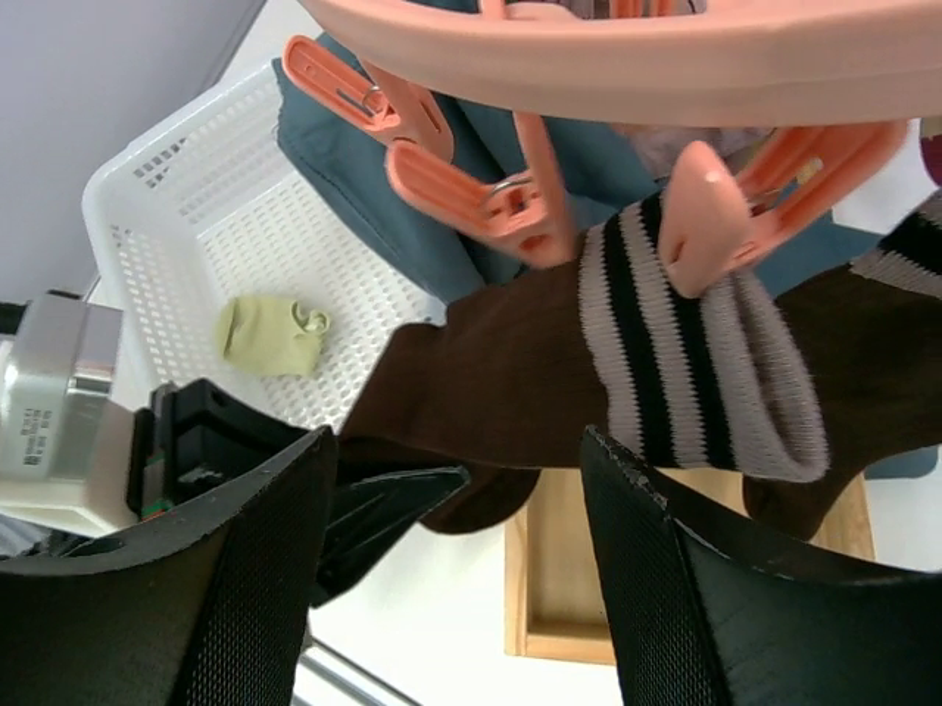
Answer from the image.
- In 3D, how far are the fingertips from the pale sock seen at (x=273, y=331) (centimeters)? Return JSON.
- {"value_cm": 41.6}
